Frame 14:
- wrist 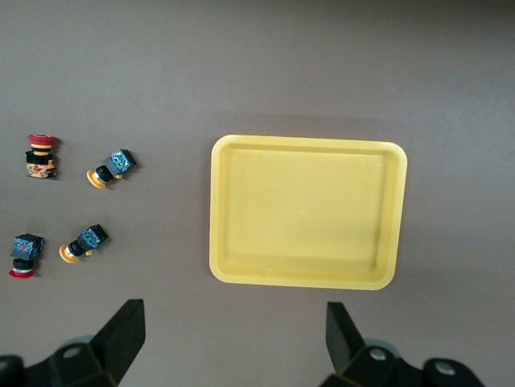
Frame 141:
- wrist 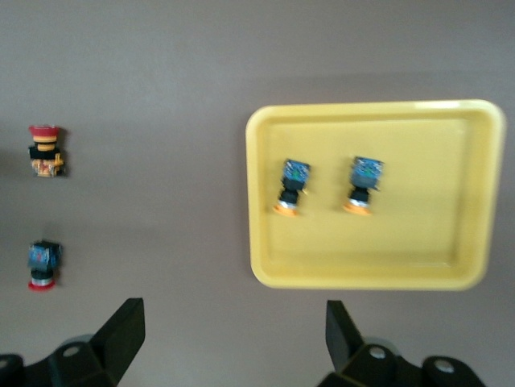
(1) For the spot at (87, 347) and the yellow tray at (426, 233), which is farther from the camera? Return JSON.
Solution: {"result": "yellow tray at (426, 233)"}
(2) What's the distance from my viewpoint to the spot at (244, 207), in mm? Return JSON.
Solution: {"result_mm": 481}
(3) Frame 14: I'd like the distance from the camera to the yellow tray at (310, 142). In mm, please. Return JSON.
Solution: {"result_mm": 528}
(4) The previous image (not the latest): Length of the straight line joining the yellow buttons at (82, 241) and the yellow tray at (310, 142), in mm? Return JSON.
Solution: {"result_mm": 445}
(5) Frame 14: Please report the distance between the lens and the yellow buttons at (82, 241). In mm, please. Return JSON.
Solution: {"result_mm": 563}
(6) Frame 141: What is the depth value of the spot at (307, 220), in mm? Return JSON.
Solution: {"result_mm": 475}
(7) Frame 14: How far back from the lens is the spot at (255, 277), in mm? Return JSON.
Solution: {"result_mm": 565}
